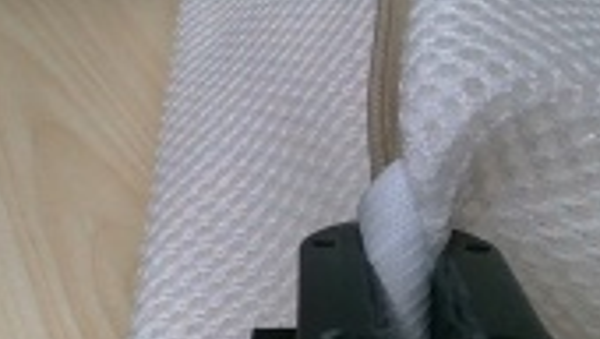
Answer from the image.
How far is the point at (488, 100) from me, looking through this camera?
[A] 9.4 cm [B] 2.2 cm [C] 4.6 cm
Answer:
A
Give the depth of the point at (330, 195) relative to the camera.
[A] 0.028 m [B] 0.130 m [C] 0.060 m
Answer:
B
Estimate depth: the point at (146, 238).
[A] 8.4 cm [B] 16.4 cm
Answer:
B
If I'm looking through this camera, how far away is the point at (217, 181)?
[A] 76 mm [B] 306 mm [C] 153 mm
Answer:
C
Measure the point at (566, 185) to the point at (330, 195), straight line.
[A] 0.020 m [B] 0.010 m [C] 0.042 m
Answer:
C
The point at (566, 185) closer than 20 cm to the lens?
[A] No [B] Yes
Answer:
B
